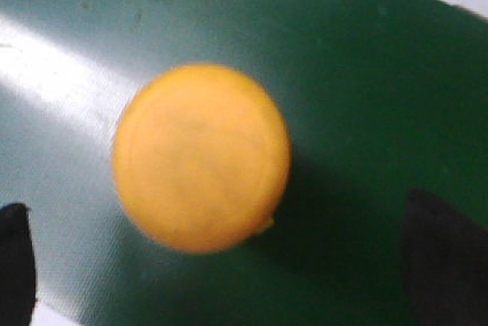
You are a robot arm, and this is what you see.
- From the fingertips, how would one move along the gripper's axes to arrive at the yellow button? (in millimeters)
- Left: 5 mm; up: 20 mm; forward: 5 mm.
